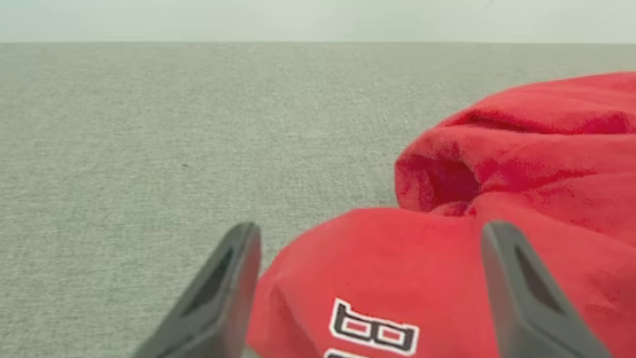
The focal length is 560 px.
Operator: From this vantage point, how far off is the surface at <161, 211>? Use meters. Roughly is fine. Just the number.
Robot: 0.25
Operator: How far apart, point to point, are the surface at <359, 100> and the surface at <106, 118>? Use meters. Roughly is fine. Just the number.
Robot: 0.14
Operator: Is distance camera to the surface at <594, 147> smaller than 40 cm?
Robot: Yes.
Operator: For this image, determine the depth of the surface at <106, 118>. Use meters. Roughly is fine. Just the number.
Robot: 0.31
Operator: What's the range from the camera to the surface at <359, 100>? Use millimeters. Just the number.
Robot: 340
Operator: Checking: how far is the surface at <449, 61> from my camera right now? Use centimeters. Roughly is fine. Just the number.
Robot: 41
